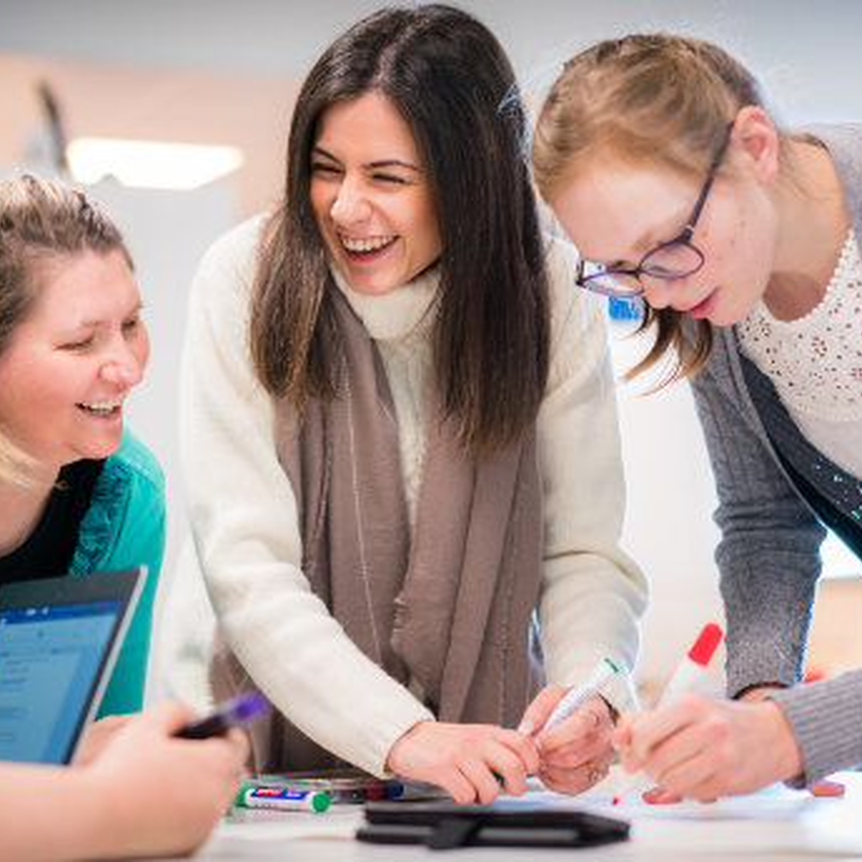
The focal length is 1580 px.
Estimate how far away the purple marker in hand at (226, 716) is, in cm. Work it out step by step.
Edges: (179, 739), (262, 694)
Physical size ~ 5.9 cm
Apparent size = sqrt((262 - 179)**2 + (739 - 694)**2) = 94 px
Distance from the camera = focal length * physical size / apparent size = 1580 * 5.9 / 94 = 99.2 cm
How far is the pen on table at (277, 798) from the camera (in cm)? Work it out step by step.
Edges: (237, 797), (331, 802)
Physical size ~ 8.3 cm
Apparent size = sqrt((331 - 237)**2 + (802 - 797)**2) = 94 px
Distance from the camera = focal length * physical size / apparent size = 1580 * 8.3 / 94 = 139.5 cm
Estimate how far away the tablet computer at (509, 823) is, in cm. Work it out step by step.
Edges: (358, 827), (631, 825)
Physical size ~ 19.1 cm
Apparent size = sqrt((631 - 358)**2 + (827 - 825)**2) = 273 px
Distance from the camera = focal length * physical size / apparent size = 1580 * 19.1 / 273 = 110.5 cm
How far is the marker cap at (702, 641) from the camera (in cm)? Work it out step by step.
Edges: (717, 623), (694, 664)
Physical size ~ 4.7 cm
Apparent size = sqrt((717 - 694)**2 + (664 - 623)**2) = 47 px
Distance from the camera = focal length * physical size / apparent size = 1580 * 4.7 / 47 = 158.0 cm
